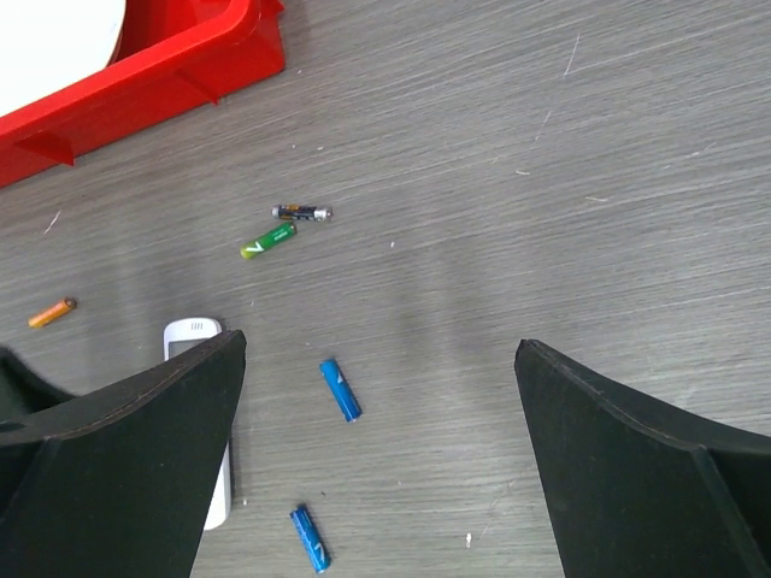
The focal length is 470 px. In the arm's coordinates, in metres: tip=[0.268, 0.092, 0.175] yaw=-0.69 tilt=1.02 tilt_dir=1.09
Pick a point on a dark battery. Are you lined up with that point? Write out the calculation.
Dark battery: pixel (301, 213)
Where the gripper would land, going straight down: (460, 344)
Error right in the picture ≈ -0.109 m
Error up in the picture ≈ 0.089 m
Picture right, in the arm's axes = (cos(yaw), sin(yaw)) = (cos(-0.69), sin(-0.69)) = (0.771, -0.637)
Picture up, in the arm's axes = (-sin(yaw), cos(yaw)) = (0.637, 0.771)
Move = error right × picture right + error up × picture up = -0.109 × (0.771, -0.637) + 0.089 × (0.637, 0.771) = (-0.027, 0.138) m
New position = tip + move = (0.268, 0.092) + (-0.027, 0.138) = (0.241, 0.230) m
Distance to move = √((-0.027)² + 0.138²) = 0.141 m
Lined up (within 0.02 m)? 0.141 ≥ 0.02, so no
